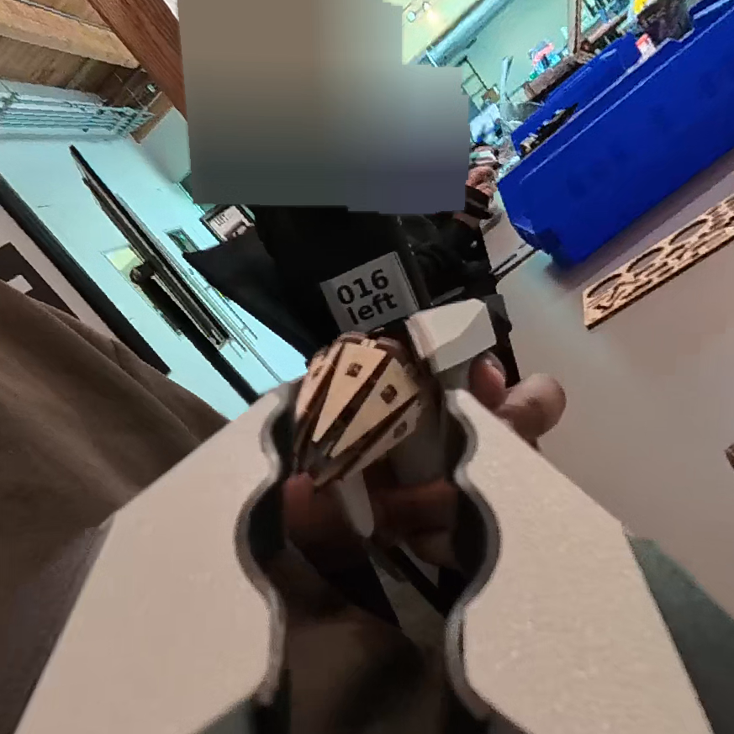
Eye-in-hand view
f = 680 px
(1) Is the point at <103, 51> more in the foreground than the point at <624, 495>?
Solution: no
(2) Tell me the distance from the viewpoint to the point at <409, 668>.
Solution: 32.0 centimetres or so.
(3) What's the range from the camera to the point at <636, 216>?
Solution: The point at <636, 216> sits about 69.9 centimetres away.
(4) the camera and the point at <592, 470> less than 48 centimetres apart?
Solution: yes
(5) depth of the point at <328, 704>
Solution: Roughly 27.8 centimetres from the viewpoint.
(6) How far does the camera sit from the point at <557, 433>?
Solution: Looks like 41.2 centimetres.
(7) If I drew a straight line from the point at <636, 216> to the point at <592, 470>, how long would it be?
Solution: 43.0 centimetres or so.
